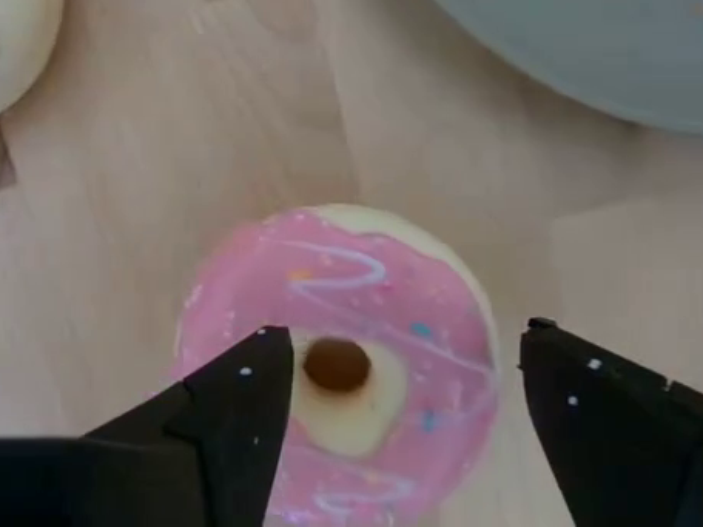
Which way should the grey plate at x=697, y=51 slide to reach the farther side edge of the photo, left or right?
Answer: left
Pulling the grey plate at x=697, y=51 toward the side edge of the photo it's farthest from: right or left?
Answer: left
